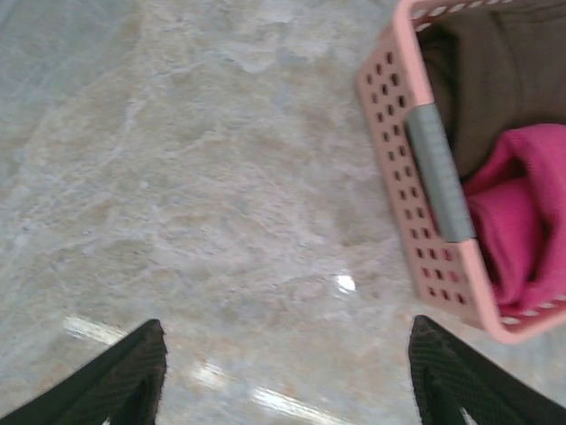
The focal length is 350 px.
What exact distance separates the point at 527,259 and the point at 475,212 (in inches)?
1.41

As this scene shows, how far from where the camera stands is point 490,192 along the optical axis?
0.21m

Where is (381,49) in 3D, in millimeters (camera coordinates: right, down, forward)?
(64, -106, 229)

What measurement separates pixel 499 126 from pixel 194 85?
0.648ft

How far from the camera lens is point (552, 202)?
18.0cm

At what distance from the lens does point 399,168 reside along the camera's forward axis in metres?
0.25

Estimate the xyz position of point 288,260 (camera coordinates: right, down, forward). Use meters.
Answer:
(0.004, 0.035, 0.255)

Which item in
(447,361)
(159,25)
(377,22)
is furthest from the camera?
(377,22)

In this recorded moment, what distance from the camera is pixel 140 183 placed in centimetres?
23.6

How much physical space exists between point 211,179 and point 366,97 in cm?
13.3

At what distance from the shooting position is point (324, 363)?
255mm

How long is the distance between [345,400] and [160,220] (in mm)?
185

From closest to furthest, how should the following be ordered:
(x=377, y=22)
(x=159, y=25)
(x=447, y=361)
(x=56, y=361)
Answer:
(x=447, y=361) < (x=56, y=361) < (x=159, y=25) < (x=377, y=22)

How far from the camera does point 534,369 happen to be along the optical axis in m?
0.30

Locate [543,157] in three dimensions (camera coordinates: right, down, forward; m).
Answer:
(0.137, -0.029, 0.184)

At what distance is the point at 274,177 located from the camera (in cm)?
25.8

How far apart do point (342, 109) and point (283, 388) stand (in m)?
0.21

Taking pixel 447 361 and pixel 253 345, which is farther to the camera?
pixel 253 345

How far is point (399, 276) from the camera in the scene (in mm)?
275

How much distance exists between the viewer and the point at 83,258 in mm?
223

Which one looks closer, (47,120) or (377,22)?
(47,120)

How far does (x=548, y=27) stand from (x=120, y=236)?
0.29 m
